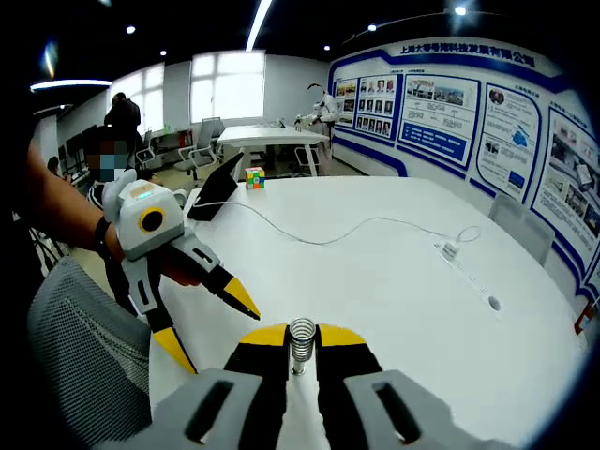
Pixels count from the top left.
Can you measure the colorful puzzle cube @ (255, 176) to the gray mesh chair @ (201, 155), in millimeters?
2282 millimeters
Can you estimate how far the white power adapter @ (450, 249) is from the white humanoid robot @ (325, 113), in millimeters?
2411 millimeters
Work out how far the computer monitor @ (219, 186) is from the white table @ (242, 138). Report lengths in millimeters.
1532 millimeters
